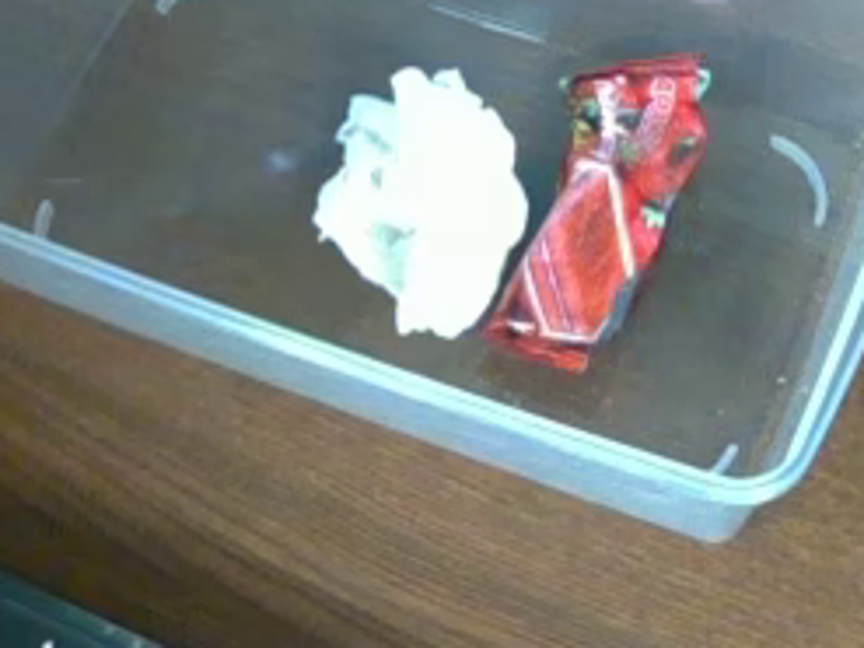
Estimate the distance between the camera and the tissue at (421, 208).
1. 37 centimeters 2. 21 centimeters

1. 37 centimeters

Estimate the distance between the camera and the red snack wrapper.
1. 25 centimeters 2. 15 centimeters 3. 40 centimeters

3. 40 centimeters

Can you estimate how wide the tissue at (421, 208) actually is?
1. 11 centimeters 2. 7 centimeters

2. 7 centimeters

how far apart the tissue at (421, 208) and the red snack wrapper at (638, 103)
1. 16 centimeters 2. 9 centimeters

2. 9 centimeters

